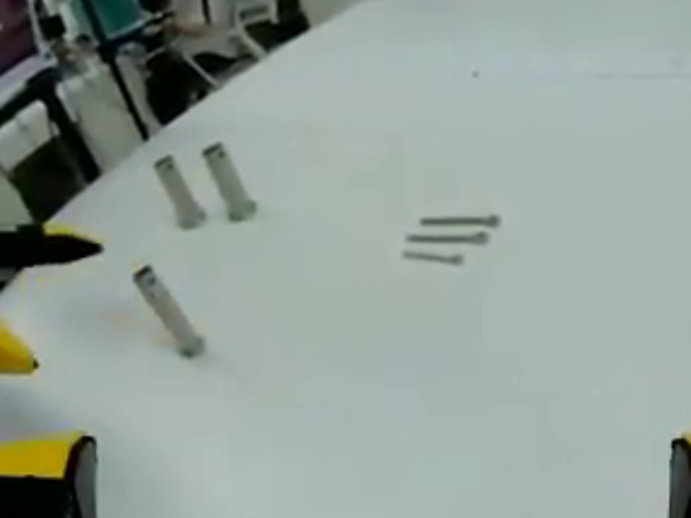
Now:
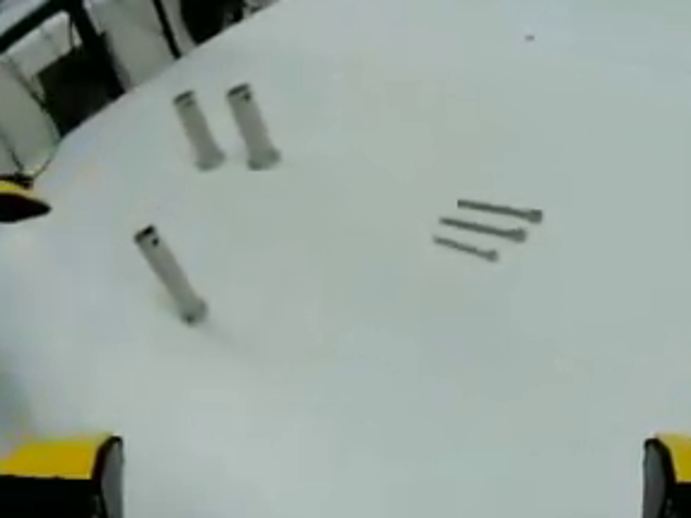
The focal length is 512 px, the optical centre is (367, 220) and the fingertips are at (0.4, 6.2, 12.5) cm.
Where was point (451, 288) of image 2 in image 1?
[422, 300]
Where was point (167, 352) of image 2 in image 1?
[168, 385]
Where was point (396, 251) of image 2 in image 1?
[369, 274]
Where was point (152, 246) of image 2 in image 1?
[150, 285]
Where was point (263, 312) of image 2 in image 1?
[256, 343]
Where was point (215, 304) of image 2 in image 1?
[211, 339]
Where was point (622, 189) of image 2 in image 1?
[572, 188]
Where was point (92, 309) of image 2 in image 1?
[97, 356]
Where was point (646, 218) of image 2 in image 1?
[597, 209]
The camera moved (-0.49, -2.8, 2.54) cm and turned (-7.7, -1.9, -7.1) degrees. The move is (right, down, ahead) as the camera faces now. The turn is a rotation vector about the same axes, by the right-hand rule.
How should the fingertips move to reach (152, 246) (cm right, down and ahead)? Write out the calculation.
Same point in image 1: (150, 285)
Lens distortion: large, but it has little effect on this depth
With the camera's turn undone = (150, 285) rotated by (7.7, 1.9, 7.1) degrees = (169, 190)
Disparity in y = 190 - 246 = -56 px
Pixels from centre = 190 - 220 = -30 px
Depth = (focal length × move down - pixels from centre × move ahead) / disparity = (512 × (-2.8) - (-30) × 2.54) / (-56) = (-1433.6 - (-76.2)) / (-56) = -1357.4 / (-56) = 24.2 cm
Right of the camera ≈ -10.8 cm
Down from the camera ≈ 1.3 cm
Offset = (right, down, depth) - fingertips = (-10.8, 1.3, 24.2) - (0.4, 6.2, 12.5) = (-11.2, -4.9, 11.7) cm
If I closed now, would that point be between the fingertips? no
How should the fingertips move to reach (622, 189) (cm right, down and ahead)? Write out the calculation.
Same point in image 1: (572, 188)
Lens distortion: large, but it has little effect on this depth
With the camera's turn undone = (572, 188) rotated by (7.7, 1.9, 7.1) degrees = (602, 145)
Disparity in y = 145 - 189 = -44 px
Pixels from centre = 145 - 220 = -75 px
Depth = (focal length × move down - pixels from centre × move ahead) / disparity = (512 × (-2.8) - (-75) × 2.54) / (-44) = (-1433.6 - (-190.5)) / (-44) = -1243.1 / (-44) = 28.3 cm
Right of the camera ≈ 15.5 cm
Down from the camera ≈ -1.9 cm
Offset = (right, down, depth) - fingertips = (15.5, -1.9, 28.3) - (0.4, 6.2, 12.5) = (15.1, -8.1, 15.8) cm
If I closed now, would that point be between the fingertips? no
